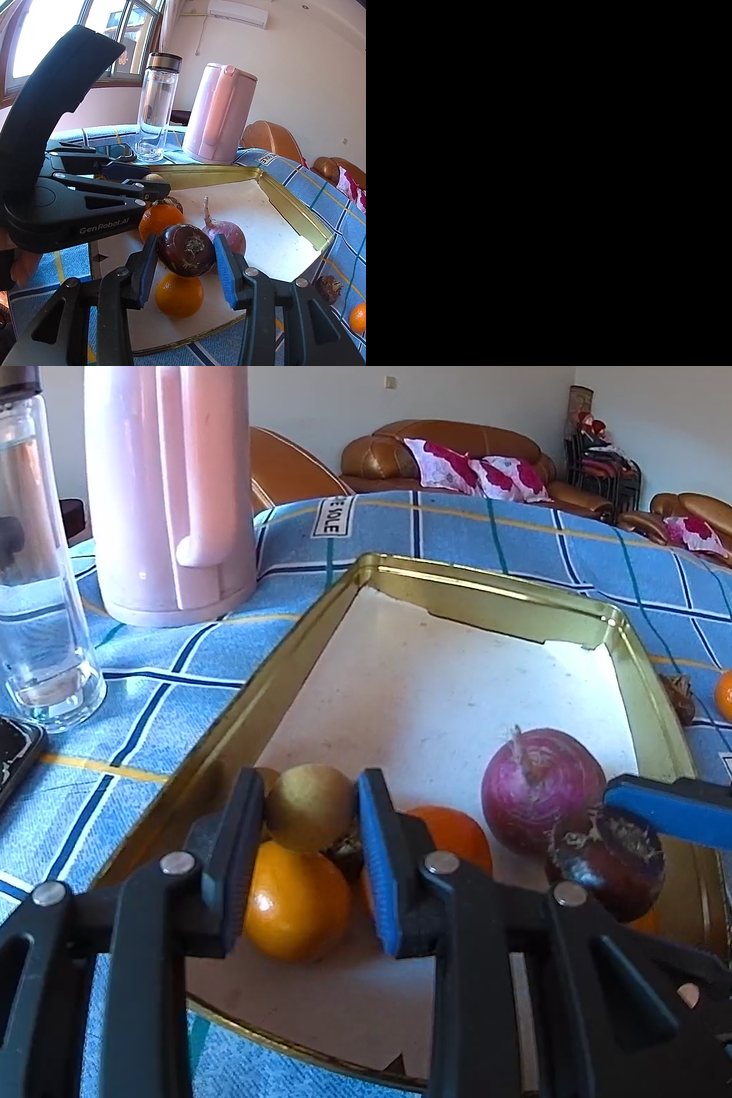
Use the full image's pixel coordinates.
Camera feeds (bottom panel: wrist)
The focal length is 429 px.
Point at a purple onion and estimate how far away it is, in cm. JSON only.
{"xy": [542, 792], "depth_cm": 12.5}
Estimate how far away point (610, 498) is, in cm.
284.7
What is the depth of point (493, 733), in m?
0.21
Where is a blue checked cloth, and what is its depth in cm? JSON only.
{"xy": [155, 687], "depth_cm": 24.7}
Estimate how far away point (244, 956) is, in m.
0.12
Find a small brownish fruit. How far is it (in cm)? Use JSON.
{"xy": [310, 803], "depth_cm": 11.0}
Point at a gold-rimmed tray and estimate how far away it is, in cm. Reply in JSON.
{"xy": [292, 643], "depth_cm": 20.6}
